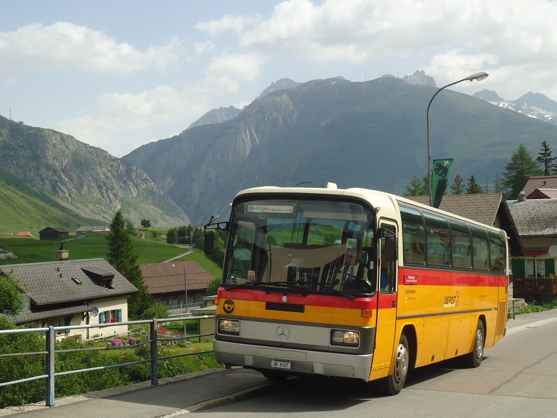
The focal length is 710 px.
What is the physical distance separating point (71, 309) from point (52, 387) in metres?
73.3

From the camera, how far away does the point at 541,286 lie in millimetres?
50460

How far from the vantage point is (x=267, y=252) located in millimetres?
10488

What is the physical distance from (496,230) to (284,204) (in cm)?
964

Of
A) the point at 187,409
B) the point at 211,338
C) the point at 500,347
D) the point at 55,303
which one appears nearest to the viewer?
the point at 187,409

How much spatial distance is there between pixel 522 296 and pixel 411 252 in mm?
43549

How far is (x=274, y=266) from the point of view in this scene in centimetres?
1040

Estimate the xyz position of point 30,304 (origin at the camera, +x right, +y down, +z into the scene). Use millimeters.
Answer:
(-26867, 10364, 76973)

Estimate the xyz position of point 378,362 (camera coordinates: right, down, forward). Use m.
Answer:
(1.43, 2.21, 10.18)

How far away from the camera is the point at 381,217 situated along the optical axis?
10481 mm

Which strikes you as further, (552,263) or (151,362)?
(552,263)

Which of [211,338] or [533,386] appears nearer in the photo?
[533,386]

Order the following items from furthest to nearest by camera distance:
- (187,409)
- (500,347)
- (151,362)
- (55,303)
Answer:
(55,303) > (500,347) > (151,362) > (187,409)

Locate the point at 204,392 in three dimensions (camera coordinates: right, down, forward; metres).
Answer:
(-1.14, 2.81, 10.87)

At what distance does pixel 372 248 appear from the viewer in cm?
1012

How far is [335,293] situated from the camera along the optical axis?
9904 millimetres

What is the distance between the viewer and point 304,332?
994 centimetres

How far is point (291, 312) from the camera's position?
10.0 m

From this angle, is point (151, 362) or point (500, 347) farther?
point (500, 347)

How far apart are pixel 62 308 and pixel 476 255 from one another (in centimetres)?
7061

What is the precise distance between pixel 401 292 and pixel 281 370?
7.57ft

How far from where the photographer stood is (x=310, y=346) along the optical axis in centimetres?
992

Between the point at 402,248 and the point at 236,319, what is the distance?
2.88 m
